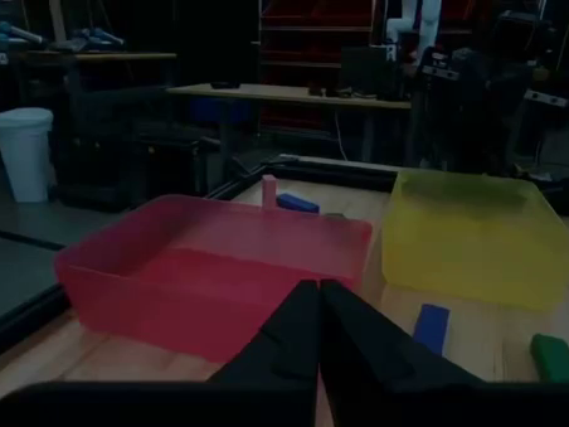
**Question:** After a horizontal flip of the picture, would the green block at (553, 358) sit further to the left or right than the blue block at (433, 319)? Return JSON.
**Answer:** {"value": "left"}

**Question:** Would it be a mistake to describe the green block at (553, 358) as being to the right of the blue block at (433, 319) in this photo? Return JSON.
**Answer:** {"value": "no"}

